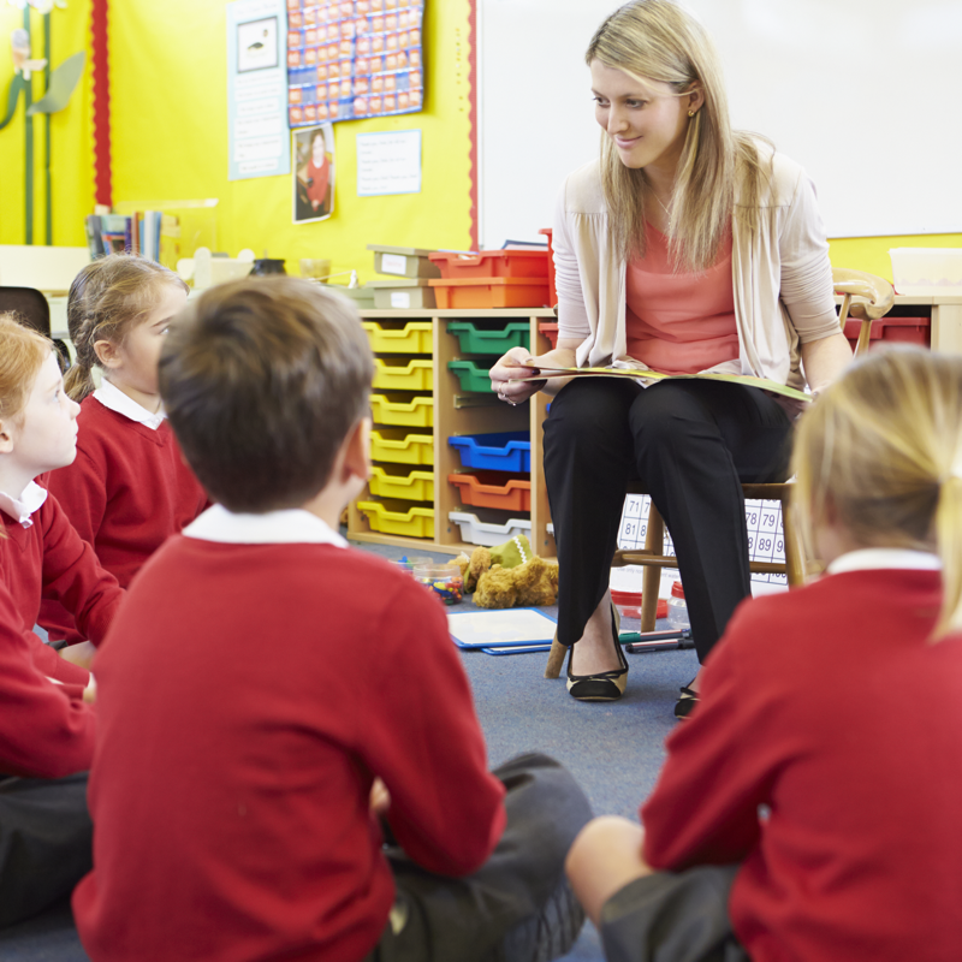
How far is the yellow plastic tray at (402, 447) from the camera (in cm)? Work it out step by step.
Edges: (371, 444), (433, 448)
True span ≈ 18.0 cm
Span in pixels = √((433 − 371)² + (448 − 444)²) = 62 px
Focal length ≈ 1100 px
Distance from the camera = focal length × true span ÷ span in pixels = 1100 × 18.0 ÷ 62 = 319.4 cm
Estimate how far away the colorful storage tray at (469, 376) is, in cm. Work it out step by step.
Edges: (448, 368), (489, 368)
True span ≈ 11.2 cm
Span in pixels = 489 − 448 = 41 px
Distance from the camera = focal length × true span ÷ span in pixels = 1100 × 11.2 ÷ 41 = 300.5 cm
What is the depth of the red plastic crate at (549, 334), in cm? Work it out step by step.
Edges: (551, 320), (551, 348)
True span ≈ 7.0 cm
Span in pixels = 348 − 320 = 28 px
Distance from the camera = focal length × true span ÷ span in pixels = 1100 × 7.0 ÷ 28 = 275.0 cm
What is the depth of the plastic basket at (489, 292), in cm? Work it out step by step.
Edges: (433, 291), (548, 291)
True span ≈ 29.8 cm
Span in pixels = 548 − 433 = 115 px
Distance from the camera = focal length × true span ÷ span in pixels = 1100 × 29.8 ÷ 115 = 285.0 cm
